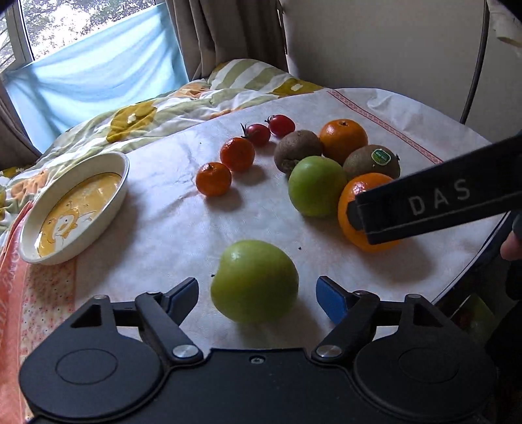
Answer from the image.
<question>Moving straight from the camera at a steady speed, which of the green apple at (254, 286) or the plain kiwi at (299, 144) would be reached later?</question>
<answer>the plain kiwi</answer>
<question>If the camera fired its flash, would the green apple catch more of that light than the plain kiwi?</question>
<answer>yes</answer>
